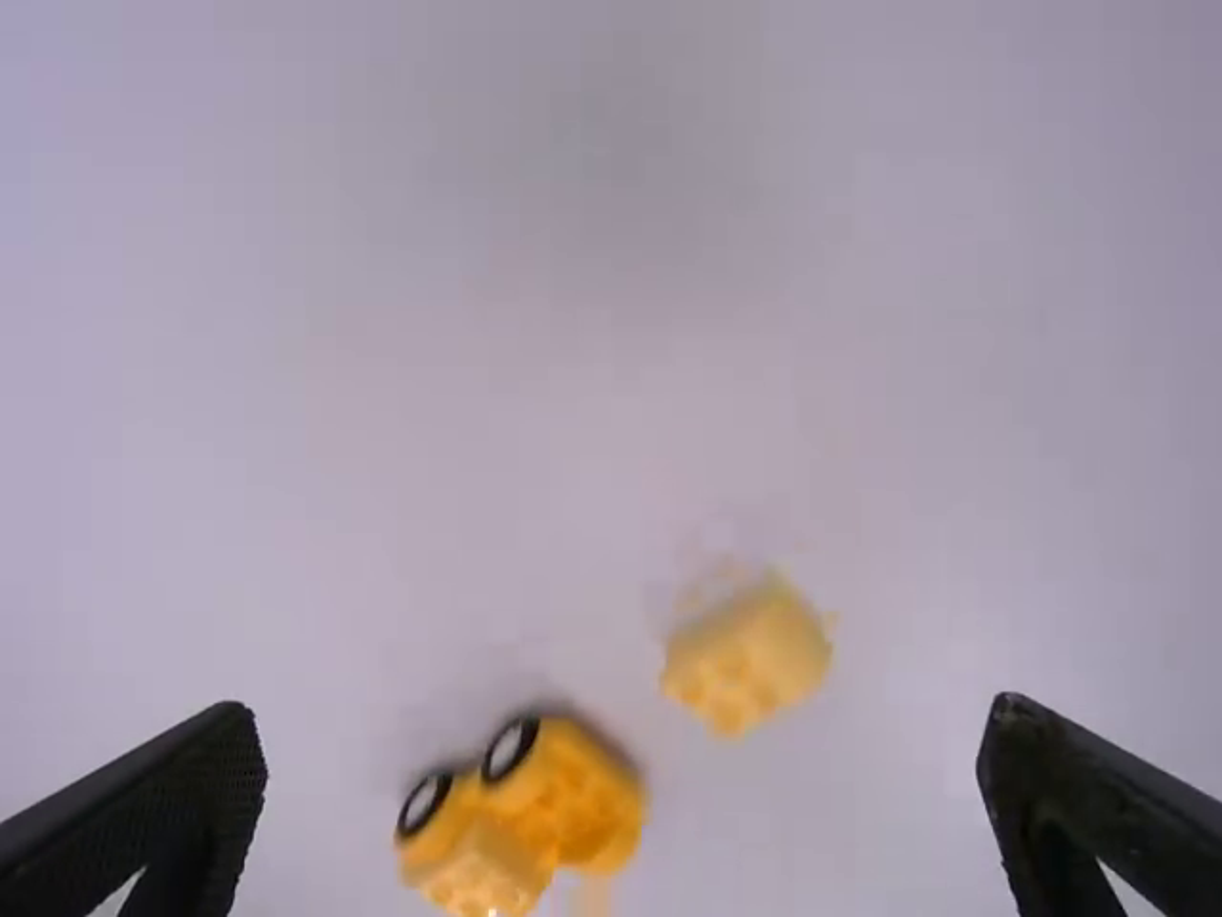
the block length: 5 cm
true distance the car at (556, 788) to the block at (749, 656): 9 cm
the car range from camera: 26 cm
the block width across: 4 cm
